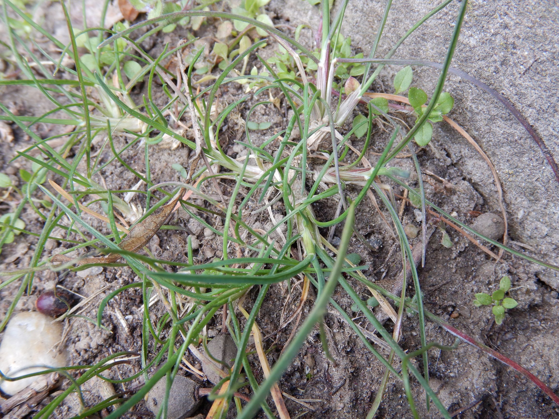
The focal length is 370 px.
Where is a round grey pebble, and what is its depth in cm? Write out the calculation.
Position in the image: (221, 354)
Endpoints: (210, 381), (228, 333)
Size in the image = sqrt((228 - 210)^2 + (381 - 333)^2) = 51 px
Physical size: about 1.2 cm
Distance = focal length * physical size / size in the image = 370 * 1.2 / 51 = 8.7 cm
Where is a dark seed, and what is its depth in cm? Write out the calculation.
Position in the image: (54, 303)
Endpoints: (35, 305), (73, 299)
Size in the image = sqrt((73 - 35)^2 + (305 - 299)^2) = 38 px
Physical size: about 1.0 cm
Distance = focal length * physical size / size in the image = 370 * 1.0 / 38 = 9.7 cm
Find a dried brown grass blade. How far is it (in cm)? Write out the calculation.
Position in the image: (477, 150)
Endpoints: (370, 93), (507, 238)
Size in the image = sqrt((507 - 370)^2 + (238 - 93)^2) = 199 px
Physical size: about 5.1 cm
Distance = focal length * physical size / size in the image = 370 * 5.1 / 199 = 9.5 cm
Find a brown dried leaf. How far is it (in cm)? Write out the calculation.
Position in the image: (133, 236)
Endpoints: (51, 261), (184, 189)
Size in the image = sqrt((184 - 51)^2 + (261 - 189)^2) = 151 px
Physical size: about 3.6 cm
Distance = focal length * physical size / size in the image = 370 * 3.6 / 151 = 8.8 cm
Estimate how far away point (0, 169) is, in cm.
11.6
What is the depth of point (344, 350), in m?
0.09
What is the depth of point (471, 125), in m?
0.09
